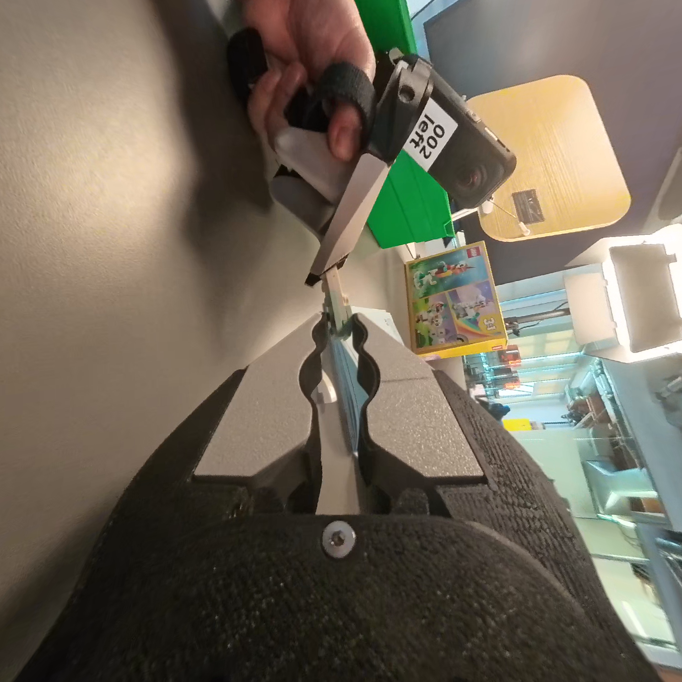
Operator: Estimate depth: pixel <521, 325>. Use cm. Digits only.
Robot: 486.9
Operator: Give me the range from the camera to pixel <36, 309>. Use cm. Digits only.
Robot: 8.3
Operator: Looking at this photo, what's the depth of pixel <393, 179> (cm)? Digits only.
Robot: 32.2
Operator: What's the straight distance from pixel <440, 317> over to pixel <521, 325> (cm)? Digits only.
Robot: 526.6
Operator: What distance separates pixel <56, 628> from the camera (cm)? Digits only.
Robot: 4.4
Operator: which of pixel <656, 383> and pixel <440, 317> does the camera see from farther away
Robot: pixel <656, 383>
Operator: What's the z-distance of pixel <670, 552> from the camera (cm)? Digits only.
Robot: 362.9
